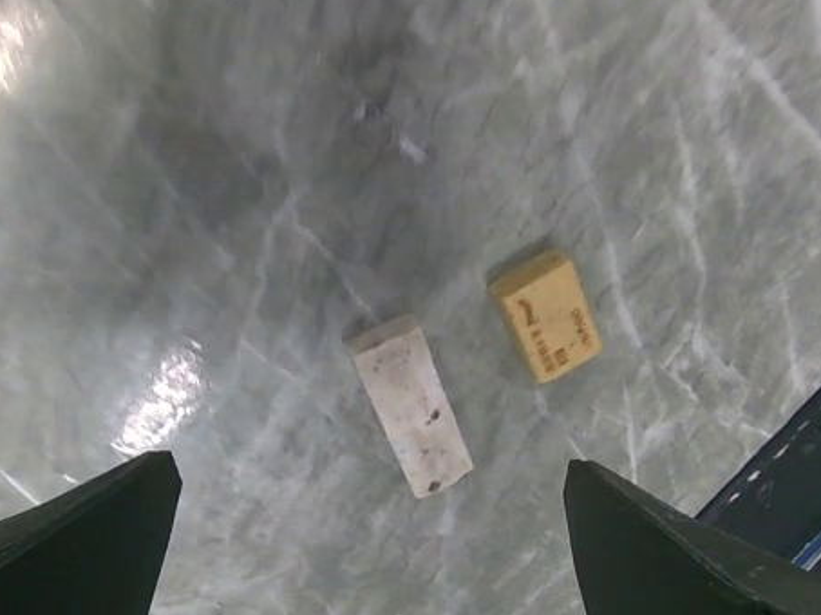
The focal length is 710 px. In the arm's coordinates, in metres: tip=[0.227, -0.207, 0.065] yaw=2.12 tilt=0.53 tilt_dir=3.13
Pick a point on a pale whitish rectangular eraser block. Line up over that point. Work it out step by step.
Pale whitish rectangular eraser block: at (409, 406)
Where the gripper would land: (317, 368)
Gap right in the image ≈ 0.024 m
Gap up in the image ≈ -0.009 m
Image right, in the arm's axes = (cos(yaw), sin(yaw)) = (cos(2.12), sin(2.12)) = (-0.522, 0.853)
Image up, in the arm's axes = (-sin(yaw), cos(yaw)) = (-0.853, -0.522)
Move = gap right × image right + gap up × image up = 0.024 × (-0.522, 0.853) + (-0.009) × (-0.853, -0.522) = (-0.005, 0.025) m
Goal = tip + move = (0.227, -0.207) + (-0.005, 0.025) = (0.222, -0.182) m
Distance to move = √((-0.005)² + 0.025²) = 0.025 m
Lined up already (within 0.02 m)? 0.025 ≥ 0.02, so no
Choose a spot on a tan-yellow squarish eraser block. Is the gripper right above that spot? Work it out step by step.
Tan-yellow squarish eraser block: at (548, 315)
Where the gripper would land: (317, 368)
Gap right in the image ≈ 0.064 m
Gap up in the image ≈ 0.014 m
Image right, in the arm's axes = (cos(yaw), sin(yaw)) = (cos(2.12), sin(2.12)) = (-0.522, 0.853)
Image up, in the arm's axes = (-sin(yaw), cos(yaw)) = (-0.853, -0.522)
Move = gap right × image right + gap up × image up = 0.064 × (-0.522, 0.853) + 0.014 × (-0.853, -0.522) = (-0.045, 0.047) m
Goal = tip + move = (0.227, -0.207) + (-0.045, 0.047) = (0.182, -0.160) m
Distance to move = √((-0.045)² + 0.047²) = 0.065 m
Lined up (within 0.02 m)? 0.065 ≥ 0.02, so no
